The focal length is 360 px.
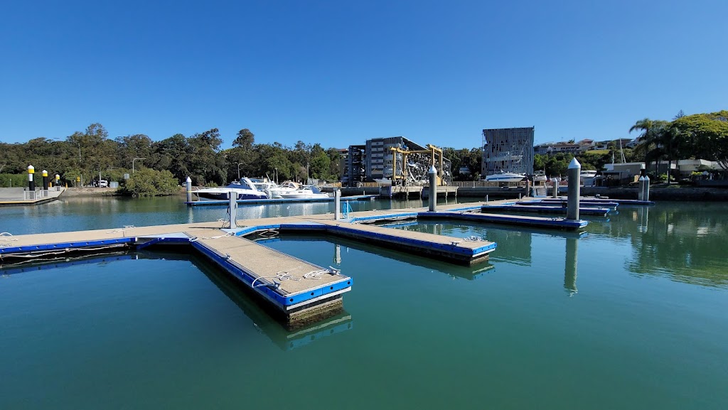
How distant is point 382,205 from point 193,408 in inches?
1285

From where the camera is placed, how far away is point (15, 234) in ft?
53.0

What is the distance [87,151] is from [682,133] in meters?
85.8

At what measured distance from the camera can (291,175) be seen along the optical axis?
69.3 metres

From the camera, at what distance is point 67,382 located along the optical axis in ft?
14.7

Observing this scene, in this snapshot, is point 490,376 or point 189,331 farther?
point 189,331

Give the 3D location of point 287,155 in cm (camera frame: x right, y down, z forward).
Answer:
(-1586, -1018, 7406)

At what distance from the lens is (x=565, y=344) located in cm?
536

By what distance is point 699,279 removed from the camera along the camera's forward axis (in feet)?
29.2

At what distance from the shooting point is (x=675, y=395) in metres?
4.16

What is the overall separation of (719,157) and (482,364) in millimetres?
47400

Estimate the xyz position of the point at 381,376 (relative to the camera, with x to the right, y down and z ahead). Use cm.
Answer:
(22, 221, 459)

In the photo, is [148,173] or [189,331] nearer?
[189,331]

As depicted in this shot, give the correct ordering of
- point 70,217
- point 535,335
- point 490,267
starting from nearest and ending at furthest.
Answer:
point 535,335, point 490,267, point 70,217

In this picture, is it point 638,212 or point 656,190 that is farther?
point 656,190

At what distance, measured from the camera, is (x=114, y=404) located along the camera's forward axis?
405 centimetres

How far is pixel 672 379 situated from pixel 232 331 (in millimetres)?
6285

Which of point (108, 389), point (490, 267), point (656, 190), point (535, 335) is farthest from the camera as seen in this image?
point (656, 190)

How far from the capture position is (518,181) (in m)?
50.2

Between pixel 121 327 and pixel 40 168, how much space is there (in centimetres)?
6842

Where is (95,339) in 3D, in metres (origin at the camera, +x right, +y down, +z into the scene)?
(-4.28, 2.14, 5.69)

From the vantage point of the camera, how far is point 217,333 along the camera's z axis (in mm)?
5926

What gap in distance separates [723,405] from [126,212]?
30.6m
